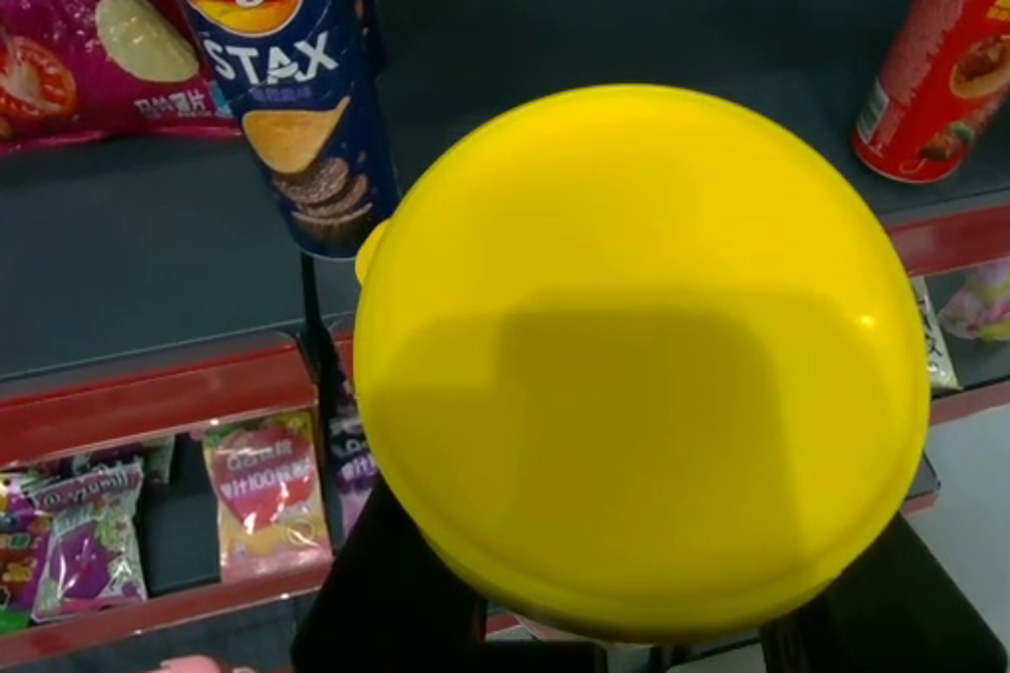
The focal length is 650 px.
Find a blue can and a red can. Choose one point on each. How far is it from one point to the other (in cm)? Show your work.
Blue can: pixel (284, 46), depth ≈ 24.2 cm
Red can: pixel (971, 38), depth ≈ 31.9 cm
Offset across the image ≈ 30.8 cm
Depth offset = 31.9 − 24.2 = 7.7 cm
Total distance = √(offset across the image² + depth offset²) = √(30.8² + 7.7²) = 31.7 cm
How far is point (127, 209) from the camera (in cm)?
37.1
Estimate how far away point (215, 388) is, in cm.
33.3
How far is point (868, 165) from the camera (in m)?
0.396
